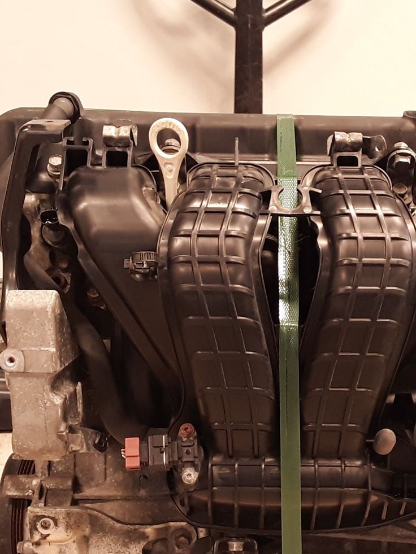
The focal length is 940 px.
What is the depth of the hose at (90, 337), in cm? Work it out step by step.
Edge pixels: (29, 251), (125, 439)
True span: about 20.5 cm
Apparent span = sqrt((125 - 29)^2 + (439 - 251)^2) = 211 px
Depth = focal length * true span / apparent span = 940 * 20.5 / 211 = 91.3 cm
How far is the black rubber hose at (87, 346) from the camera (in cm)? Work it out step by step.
Edge pixels: (29, 250), (125, 439)
True span: about 20.6 cm
Apparent span = sqrt((125 - 29)^2 + (439 - 250)^2) = 212 px
Depth = focal length * true span / apparent span = 940 * 20.6 / 212 = 91.3 cm
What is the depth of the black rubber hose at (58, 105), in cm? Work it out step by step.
Edge pixels: (40, 116), (80, 116)
True span: about 4.1 cm
Apparent span = 80 - 40 = 40 px
Depth = focal length * true span / apparent span = 940 * 4.1 / 40 = 96.3 cm
